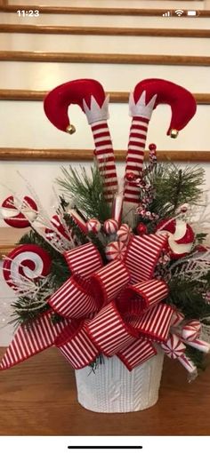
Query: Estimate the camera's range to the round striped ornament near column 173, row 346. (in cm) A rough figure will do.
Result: Approx. 159 cm.
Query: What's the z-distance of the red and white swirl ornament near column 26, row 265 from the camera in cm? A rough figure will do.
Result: Approx. 160 cm.
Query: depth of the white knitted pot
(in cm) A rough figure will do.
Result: Approx. 164 cm.
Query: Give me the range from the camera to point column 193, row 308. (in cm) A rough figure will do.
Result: Approx. 163 cm.
